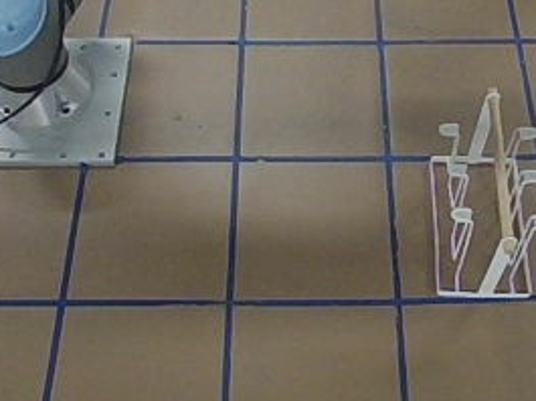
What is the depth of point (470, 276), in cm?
107.6
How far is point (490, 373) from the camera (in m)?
1.008
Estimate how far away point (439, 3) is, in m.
1.343
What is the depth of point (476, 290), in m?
1.061
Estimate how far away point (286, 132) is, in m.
1.207
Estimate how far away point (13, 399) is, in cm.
99.7
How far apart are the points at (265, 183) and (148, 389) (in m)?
0.353
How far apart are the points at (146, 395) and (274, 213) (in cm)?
32.2
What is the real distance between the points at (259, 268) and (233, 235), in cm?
6.6
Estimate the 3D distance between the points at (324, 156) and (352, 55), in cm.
21.1
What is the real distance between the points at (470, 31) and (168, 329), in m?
0.722
